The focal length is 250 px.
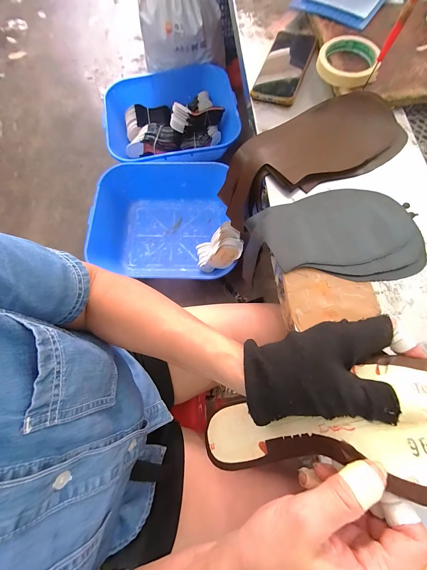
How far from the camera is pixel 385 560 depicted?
13.3 centimetres

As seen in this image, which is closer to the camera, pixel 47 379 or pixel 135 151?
pixel 47 379

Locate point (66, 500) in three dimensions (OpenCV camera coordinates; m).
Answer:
(-0.103, 0.150, 0.174)

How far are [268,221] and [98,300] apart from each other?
241 mm

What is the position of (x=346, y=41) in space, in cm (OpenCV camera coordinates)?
(21.8, -39.8, 40.6)

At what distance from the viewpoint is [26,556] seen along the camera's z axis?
0.14m

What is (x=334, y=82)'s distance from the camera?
399 mm

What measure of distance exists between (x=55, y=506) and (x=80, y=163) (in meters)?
1.55

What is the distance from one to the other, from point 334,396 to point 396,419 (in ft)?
0.12

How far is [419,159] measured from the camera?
1.219ft

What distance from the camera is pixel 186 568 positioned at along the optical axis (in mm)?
182

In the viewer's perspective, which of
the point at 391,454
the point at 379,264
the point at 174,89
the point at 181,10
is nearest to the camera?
the point at 391,454

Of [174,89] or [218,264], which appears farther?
[174,89]

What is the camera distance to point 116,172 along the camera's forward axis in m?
1.10

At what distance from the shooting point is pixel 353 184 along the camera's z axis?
365mm

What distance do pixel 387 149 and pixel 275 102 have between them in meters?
0.19

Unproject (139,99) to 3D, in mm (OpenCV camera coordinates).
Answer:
(-380, -958, 1281)

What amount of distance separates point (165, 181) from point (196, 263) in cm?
40.4

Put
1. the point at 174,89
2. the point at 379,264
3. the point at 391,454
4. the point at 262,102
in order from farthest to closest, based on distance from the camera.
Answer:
the point at 174,89
the point at 262,102
the point at 379,264
the point at 391,454

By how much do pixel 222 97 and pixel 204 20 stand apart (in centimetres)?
27.3

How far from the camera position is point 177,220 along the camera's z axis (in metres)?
1.15

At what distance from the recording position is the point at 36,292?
196 millimetres
